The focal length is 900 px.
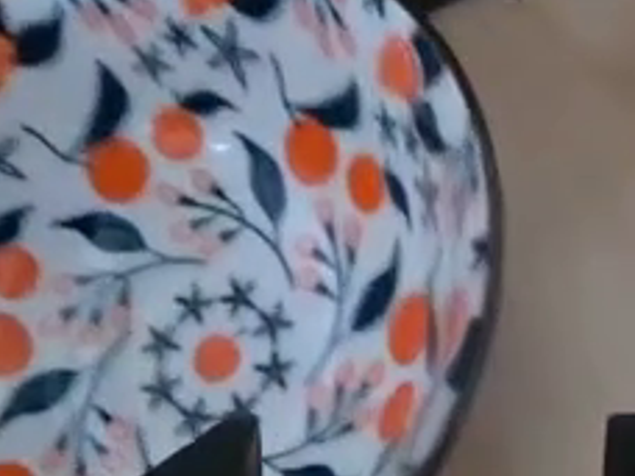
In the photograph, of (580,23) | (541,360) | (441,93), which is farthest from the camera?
(580,23)

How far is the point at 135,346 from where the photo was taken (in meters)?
0.176

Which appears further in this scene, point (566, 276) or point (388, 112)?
point (566, 276)

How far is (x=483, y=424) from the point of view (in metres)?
0.159

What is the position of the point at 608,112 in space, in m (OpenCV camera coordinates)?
(0.057, -0.024, 0.177)

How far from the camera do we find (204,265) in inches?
7.00

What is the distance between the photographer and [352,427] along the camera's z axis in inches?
5.89

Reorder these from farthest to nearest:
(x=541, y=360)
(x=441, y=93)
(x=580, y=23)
1. (x=580, y=23)
2. (x=541, y=360)
3. (x=441, y=93)

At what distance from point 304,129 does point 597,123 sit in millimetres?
58

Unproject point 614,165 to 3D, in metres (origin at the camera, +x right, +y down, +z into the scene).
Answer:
(0.057, -0.014, 0.172)

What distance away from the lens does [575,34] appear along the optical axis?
0.187m

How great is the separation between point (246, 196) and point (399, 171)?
0.129ft

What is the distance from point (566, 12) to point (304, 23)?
0.068m

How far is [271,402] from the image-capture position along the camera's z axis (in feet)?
0.533

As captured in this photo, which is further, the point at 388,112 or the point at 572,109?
the point at 572,109

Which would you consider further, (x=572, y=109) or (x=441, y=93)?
(x=572, y=109)

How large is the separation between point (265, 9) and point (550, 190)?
0.210 ft

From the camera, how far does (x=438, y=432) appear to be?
10.3cm

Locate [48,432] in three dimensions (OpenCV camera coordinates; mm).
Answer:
(-50, 36, 167)

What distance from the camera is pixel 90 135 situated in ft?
0.579

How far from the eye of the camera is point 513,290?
168mm
